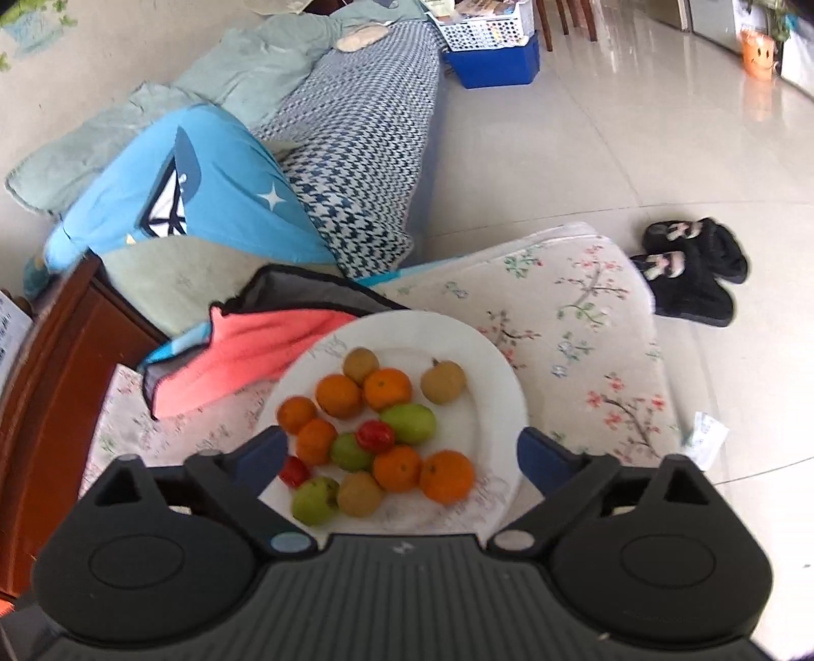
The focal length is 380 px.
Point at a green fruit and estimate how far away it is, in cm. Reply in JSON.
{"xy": [411, 421], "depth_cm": 22.6}
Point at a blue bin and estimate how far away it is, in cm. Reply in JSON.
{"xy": [498, 67], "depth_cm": 122.5}
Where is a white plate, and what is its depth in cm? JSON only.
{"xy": [482, 425], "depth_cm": 22.7}
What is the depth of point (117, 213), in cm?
31.3
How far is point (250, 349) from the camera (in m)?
0.334
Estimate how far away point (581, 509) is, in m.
0.064
